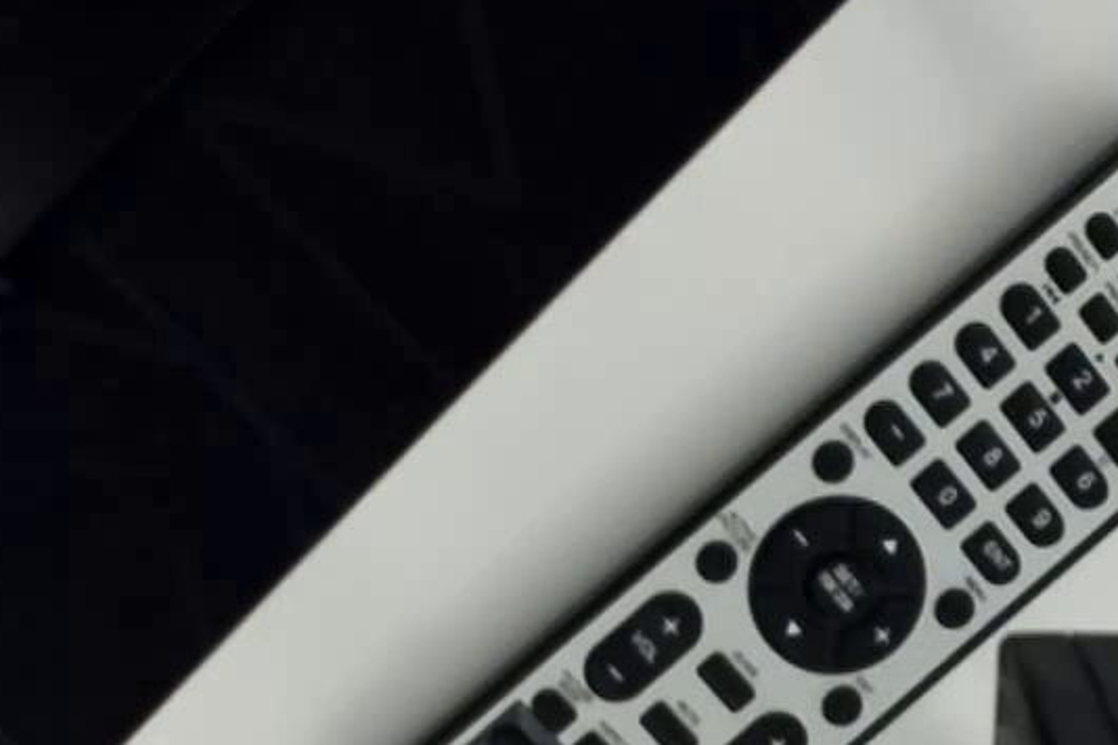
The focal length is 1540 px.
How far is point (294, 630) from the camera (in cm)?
25.7
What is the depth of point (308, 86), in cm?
86.6
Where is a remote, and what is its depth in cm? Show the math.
Position in the image: (899, 461)
Endpoints: (752, 473), (932, 683)
Size in the image = √((932 - 752)² + (683 - 473)²) = 277 px
Real size ≈ 4.7 cm
Distance from the camera = focal length · real size / size in the image = 1540 · 4.7 / 277 = 26.1 cm
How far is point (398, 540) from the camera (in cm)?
25.8
